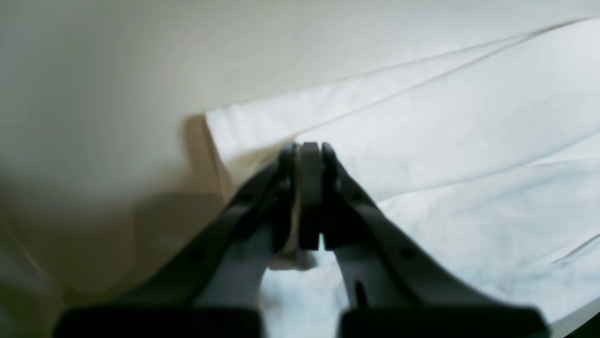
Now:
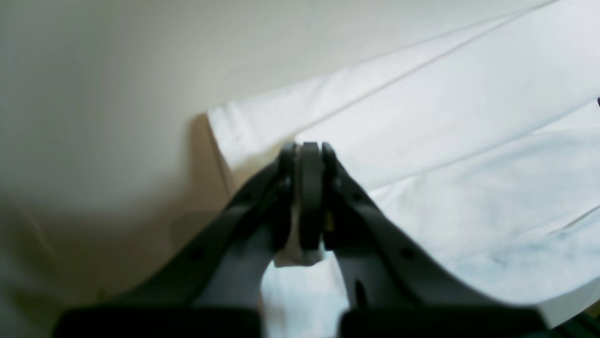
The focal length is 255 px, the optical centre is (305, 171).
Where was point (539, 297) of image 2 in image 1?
hidden
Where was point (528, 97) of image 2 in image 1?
[545, 122]
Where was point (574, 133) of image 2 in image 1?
[586, 162]
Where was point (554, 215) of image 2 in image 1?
[557, 243]
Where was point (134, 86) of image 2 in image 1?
[122, 78]
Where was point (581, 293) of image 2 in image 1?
[574, 320]
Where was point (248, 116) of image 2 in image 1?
[250, 120]
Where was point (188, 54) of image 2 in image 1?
[186, 47]
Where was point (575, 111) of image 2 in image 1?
[590, 139]
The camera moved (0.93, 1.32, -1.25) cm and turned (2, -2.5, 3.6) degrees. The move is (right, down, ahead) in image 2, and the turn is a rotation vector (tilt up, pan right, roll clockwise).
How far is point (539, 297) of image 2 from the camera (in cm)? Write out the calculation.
Match in image 1: hidden, so can't triangulate
Estimated depth ≈ 18.2 cm
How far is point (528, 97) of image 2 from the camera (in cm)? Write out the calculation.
Match in image 1: (545, 122)
Lens distortion: small
Corrected for the turn = (545, 122) rotated by (-2, 2.5, -3.6) degrees = (562, 113)
Parallax in x = 562 - 528 = 34 px
Pixels from centre = 562 - 305 = 257 px
Depth = (focal length × move right - pixels from centre × move ahead) / parallax = (255 × 0.93 - 257 × (-1.25)) / 34 = (237.15 - (-321.25)) / 34 = 558.4 / 34 = 16.4 cm
